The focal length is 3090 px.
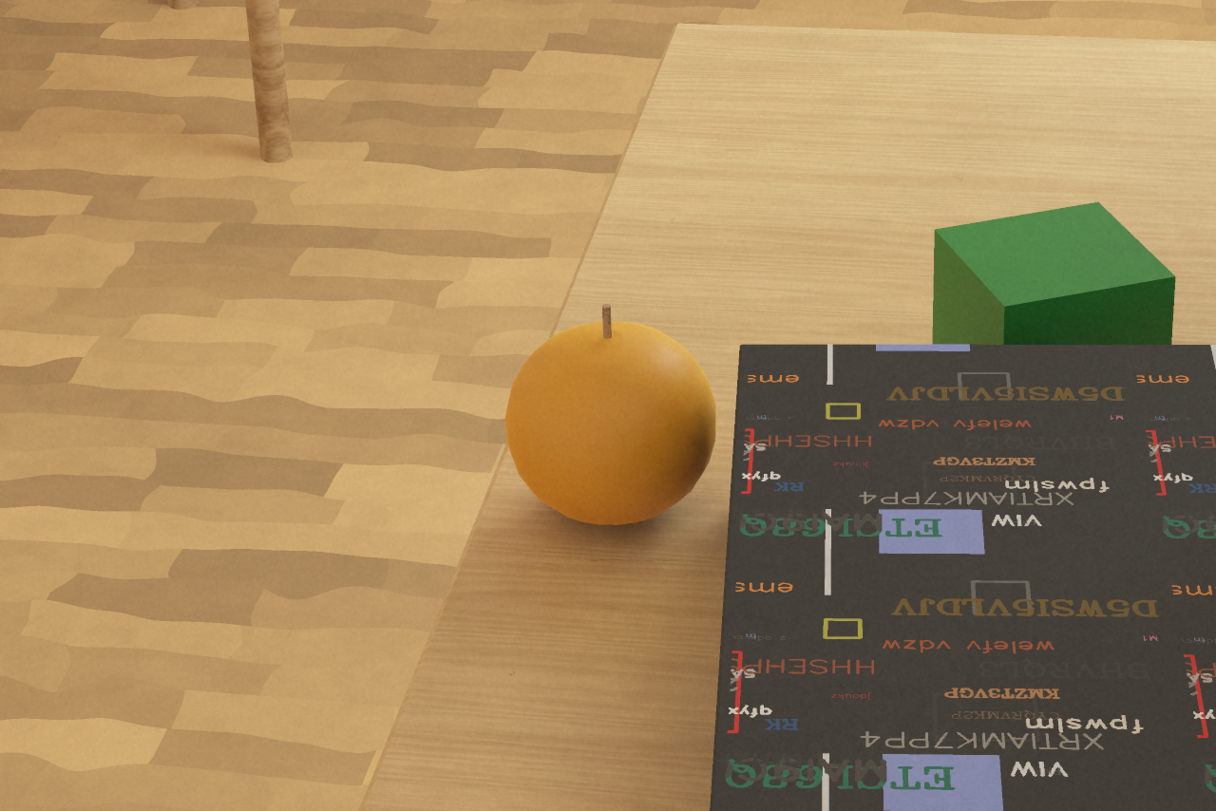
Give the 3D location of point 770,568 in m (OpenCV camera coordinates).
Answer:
(0.042, 0.042, 0.795)

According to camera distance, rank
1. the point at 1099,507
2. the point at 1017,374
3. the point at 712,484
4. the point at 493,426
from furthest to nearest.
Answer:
the point at 493,426, the point at 712,484, the point at 1017,374, the point at 1099,507

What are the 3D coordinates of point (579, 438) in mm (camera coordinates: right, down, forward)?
(-8, 9, 886)

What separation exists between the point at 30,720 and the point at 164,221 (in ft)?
2.340

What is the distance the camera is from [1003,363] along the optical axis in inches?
34.89

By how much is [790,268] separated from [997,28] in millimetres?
1836

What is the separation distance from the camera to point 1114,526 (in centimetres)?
80.7

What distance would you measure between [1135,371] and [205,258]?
5.525ft

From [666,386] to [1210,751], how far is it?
0.750 ft

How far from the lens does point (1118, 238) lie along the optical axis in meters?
0.950

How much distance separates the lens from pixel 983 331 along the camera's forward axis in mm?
934

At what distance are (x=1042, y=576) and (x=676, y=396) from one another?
0.479 feet

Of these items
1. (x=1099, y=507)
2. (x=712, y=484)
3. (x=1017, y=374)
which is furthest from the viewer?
(x=712, y=484)

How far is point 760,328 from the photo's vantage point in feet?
3.364

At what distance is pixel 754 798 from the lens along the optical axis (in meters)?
0.710

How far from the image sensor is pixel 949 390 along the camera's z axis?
34.38 inches

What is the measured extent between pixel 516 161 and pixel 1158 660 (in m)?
1.911

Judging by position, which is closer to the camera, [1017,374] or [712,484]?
[1017,374]

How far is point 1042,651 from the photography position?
757 millimetres

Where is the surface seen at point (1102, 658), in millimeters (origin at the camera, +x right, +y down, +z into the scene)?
(121, 62, 754)

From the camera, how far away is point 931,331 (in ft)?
3.342

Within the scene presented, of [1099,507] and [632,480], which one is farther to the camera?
[632,480]
